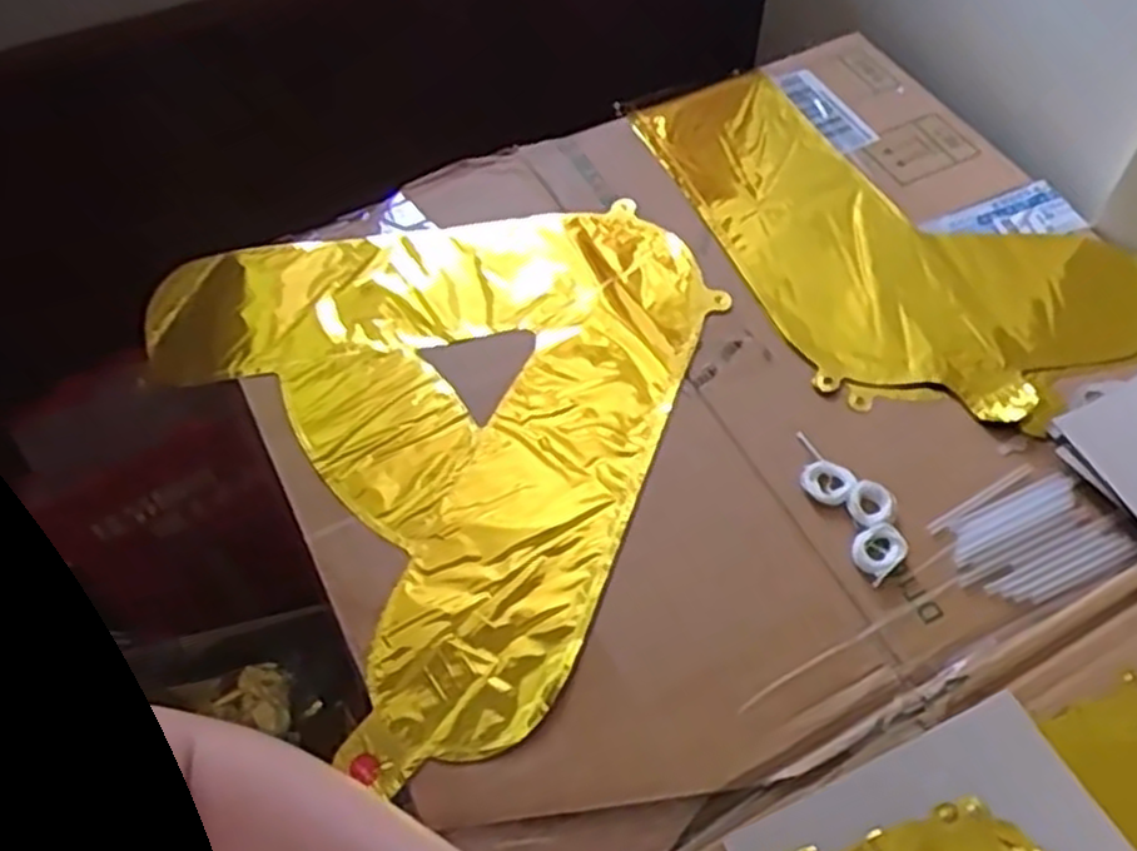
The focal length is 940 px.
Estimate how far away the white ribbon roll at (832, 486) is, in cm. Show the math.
Edge pixels: (802, 469), (850, 495)
Actual size ≈ 3.1 cm
Apparent size = √((850 − 802)² + (495 − 469)²) = 55 px
Depth = focal length × actual size ÷ apparent size = 940 × 3.1 ÷ 55 = 53.0 cm
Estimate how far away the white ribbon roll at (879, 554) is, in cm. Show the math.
Edge pixels: (857, 569), (898, 530)
Actual size ≈ 3.1 cm
Apparent size = √((898 − 857)² + (569 − 530)²) = 57 px
Depth = focal length × actual size ÷ apparent size = 940 × 3.1 ÷ 57 = 51.1 cm
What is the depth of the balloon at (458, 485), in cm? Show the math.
Edge pixels: (393, 232), (389, 795)
Actual size ≈ 36.3 cm
Apparent size = √((393 − 389)² + (795 − 232)²) = 563 px
Depth = focal length × actual size ÷ apparent size = 940 × 36.3 ÷ 563 = 60.6 cm
